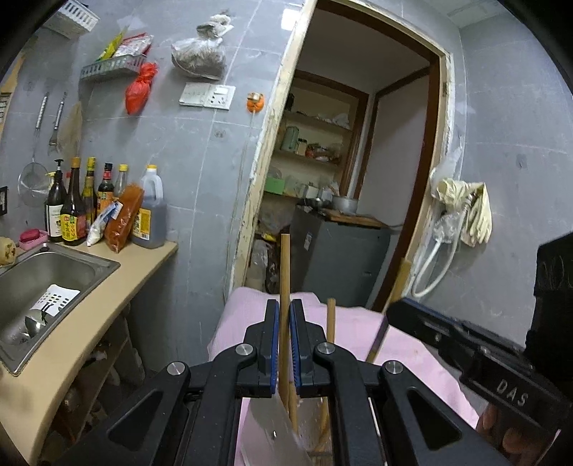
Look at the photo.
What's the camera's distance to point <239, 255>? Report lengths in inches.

29.2 in

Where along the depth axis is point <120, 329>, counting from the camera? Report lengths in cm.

61.3 cm

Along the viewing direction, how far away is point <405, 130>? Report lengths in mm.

1158 mm

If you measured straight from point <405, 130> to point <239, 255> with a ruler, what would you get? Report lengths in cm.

133.9 cm

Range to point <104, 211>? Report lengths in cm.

49.7 cm

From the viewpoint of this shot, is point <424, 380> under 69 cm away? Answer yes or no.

yes

